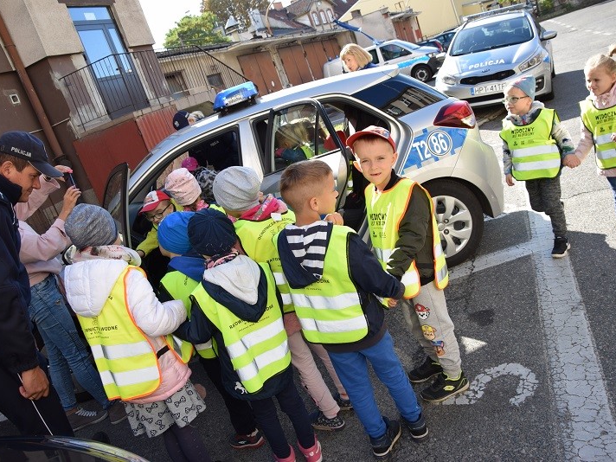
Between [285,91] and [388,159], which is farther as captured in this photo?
[285,91]

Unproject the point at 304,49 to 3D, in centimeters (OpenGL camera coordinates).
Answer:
(-19, 1143, -3213)

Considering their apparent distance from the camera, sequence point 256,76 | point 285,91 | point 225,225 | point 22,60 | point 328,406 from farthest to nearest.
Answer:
point 256,76 → point 22,60 → point 285,91 → point 328,406 → point 225,225

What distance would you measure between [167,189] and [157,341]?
107 centimetres

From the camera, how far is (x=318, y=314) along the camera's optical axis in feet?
7.93

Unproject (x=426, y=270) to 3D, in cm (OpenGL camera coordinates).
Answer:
(61, -20, -264)

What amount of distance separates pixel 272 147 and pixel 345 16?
163ft

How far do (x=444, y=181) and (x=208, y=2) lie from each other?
51957mm

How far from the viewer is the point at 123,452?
6.95 feet

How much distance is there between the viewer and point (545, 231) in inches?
172

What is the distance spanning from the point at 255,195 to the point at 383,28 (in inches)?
1685

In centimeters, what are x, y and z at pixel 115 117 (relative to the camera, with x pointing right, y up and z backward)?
(-489, 289, -1293)

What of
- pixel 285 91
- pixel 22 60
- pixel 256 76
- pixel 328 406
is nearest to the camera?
pixel 328 406

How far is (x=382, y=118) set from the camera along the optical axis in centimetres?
391

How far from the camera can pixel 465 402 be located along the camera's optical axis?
9.04 ft

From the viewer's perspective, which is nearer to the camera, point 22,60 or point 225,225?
point 225,225

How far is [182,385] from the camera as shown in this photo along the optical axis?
8.47 feet

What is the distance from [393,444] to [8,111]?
11.5 meters

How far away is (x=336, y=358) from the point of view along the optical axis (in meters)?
2.50

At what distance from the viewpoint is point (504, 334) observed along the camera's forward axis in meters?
3.18

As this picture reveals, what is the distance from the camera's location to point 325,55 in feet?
113

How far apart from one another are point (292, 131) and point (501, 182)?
1777 millimetres

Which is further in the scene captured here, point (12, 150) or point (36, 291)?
point (36, 291)
